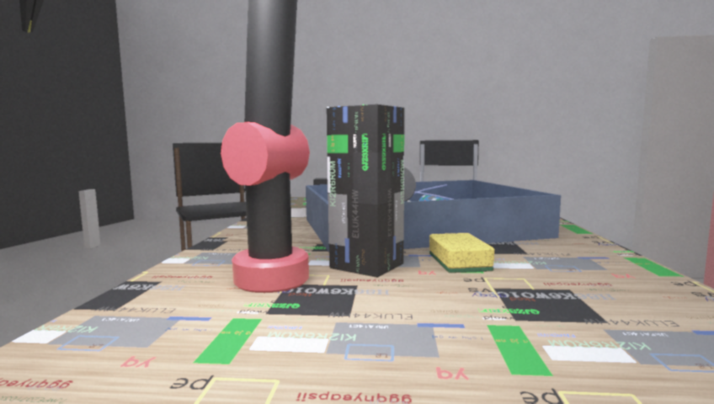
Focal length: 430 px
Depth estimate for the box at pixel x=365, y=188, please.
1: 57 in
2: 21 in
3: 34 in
2
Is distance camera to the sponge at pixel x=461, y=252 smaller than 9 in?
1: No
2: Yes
1
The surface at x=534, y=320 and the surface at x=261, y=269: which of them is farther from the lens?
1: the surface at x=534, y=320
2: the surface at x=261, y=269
2
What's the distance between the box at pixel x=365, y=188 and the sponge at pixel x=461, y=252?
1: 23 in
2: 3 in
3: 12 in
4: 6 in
4
